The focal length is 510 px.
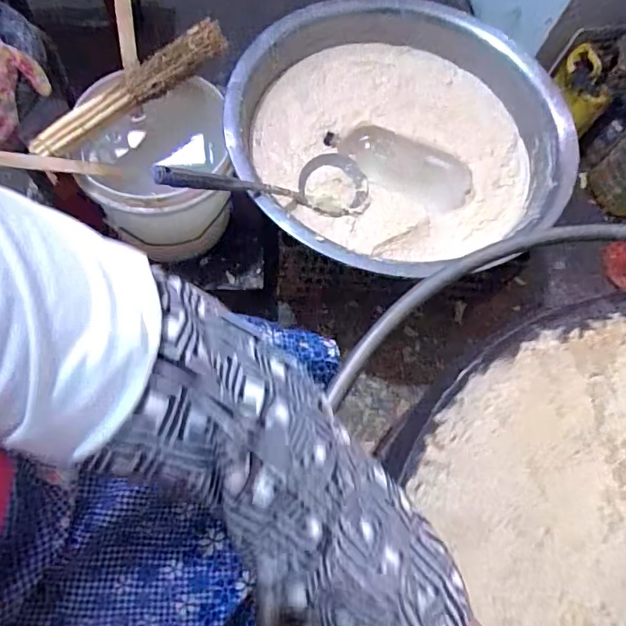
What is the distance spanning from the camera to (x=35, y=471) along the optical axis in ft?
1.444

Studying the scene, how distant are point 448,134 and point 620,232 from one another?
0.365 metres

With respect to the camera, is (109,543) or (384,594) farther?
(109,543)

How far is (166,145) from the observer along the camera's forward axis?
0.877 metres

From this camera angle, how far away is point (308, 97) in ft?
2.812

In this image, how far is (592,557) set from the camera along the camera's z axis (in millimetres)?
449

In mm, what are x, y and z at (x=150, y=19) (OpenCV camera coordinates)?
(-447, -809, 1311)

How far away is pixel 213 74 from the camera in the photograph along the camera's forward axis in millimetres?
772

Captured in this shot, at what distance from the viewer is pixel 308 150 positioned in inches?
32.34

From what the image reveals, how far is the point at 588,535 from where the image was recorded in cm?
45.4

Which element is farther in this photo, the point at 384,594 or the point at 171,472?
the point at 384,594

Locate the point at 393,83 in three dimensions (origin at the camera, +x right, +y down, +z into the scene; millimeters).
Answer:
(138, -400, 866)

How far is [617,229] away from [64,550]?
25.64 inches

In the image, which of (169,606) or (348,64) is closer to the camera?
(169,606)

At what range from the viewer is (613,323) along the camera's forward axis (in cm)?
51.7

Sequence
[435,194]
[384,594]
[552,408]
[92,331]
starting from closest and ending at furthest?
1. [92,331]
2. [384,594]
3. [552,408]
4. [435,194]

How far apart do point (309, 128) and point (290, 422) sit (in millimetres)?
683

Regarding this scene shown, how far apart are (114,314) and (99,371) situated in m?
0.023

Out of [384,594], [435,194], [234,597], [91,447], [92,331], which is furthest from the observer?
[435,194]

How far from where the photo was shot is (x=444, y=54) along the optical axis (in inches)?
35.48

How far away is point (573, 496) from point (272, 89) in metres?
0.740

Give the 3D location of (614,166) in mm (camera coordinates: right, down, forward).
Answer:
(677, -335, 1168)

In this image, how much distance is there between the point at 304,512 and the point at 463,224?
0.646 m
